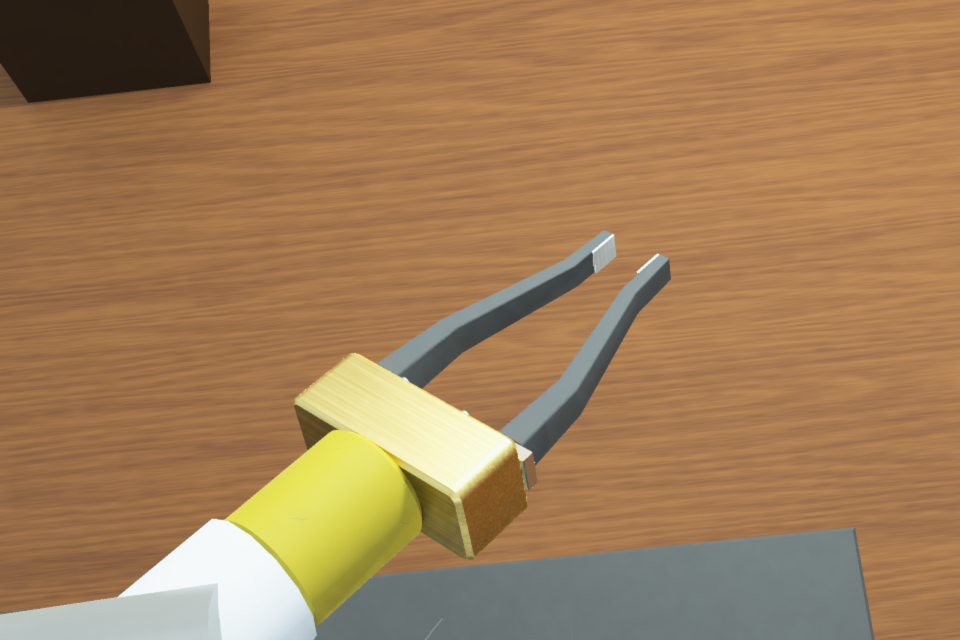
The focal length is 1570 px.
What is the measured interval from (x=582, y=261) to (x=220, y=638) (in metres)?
0.246

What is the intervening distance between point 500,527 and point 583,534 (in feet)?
3.732

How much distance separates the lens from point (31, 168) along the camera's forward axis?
76.68 inches

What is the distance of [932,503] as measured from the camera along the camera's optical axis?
1723 millimetres

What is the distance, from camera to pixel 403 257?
1870mm

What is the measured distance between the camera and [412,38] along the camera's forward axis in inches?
77.76

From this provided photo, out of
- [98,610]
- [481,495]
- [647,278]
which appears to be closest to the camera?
[98,610]

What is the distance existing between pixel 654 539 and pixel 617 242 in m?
0.359

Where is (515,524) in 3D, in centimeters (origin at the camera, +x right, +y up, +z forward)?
(4.0, -22.8, 174.7)

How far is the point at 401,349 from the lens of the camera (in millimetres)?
669

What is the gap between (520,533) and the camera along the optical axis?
1743 mm

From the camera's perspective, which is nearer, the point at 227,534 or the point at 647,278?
the point at 227,534

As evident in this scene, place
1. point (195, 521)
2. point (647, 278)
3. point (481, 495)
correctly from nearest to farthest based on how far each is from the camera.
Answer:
point (481, 495), point (647, 278), point (195, 521)

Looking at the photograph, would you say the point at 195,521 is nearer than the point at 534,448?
No

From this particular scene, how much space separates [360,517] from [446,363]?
0.110 metres

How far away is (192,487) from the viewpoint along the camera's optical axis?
178.8 centimetres

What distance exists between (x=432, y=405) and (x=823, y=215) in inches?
51.53

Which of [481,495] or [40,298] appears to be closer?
[481,495]

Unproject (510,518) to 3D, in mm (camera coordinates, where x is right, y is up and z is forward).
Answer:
(12, -78, 619)

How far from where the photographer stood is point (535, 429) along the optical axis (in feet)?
2.041

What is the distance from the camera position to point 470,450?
60.2cm

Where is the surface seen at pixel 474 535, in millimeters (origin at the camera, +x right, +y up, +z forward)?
(-2, -83, 604)

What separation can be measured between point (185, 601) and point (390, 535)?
0.289ft
